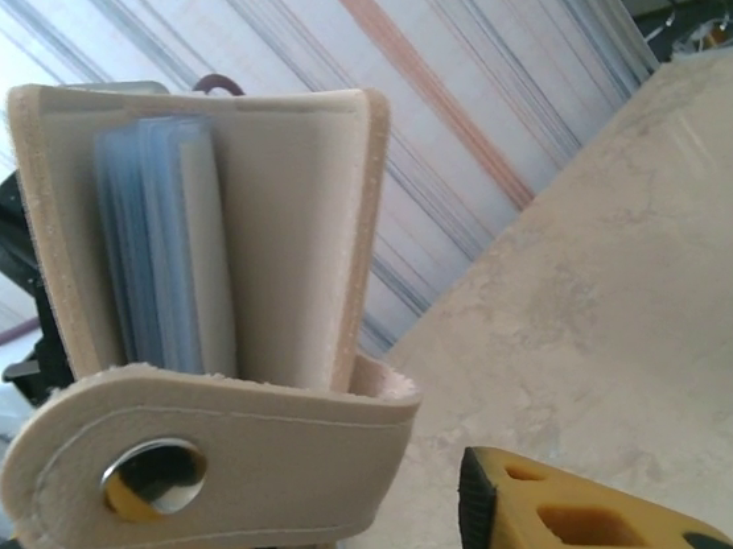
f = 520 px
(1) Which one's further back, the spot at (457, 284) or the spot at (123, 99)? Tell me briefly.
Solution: Probably the spot at (457, 284).
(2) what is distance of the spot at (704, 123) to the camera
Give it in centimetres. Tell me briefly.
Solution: About 56.3cm.
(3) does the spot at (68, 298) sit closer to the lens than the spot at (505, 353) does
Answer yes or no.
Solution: yes
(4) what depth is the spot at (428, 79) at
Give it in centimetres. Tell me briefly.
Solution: It's roughly 71.5cm from the lens.
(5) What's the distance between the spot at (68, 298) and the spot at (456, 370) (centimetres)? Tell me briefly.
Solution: Roughly 53.9cm.
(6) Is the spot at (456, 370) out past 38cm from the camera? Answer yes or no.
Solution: yes
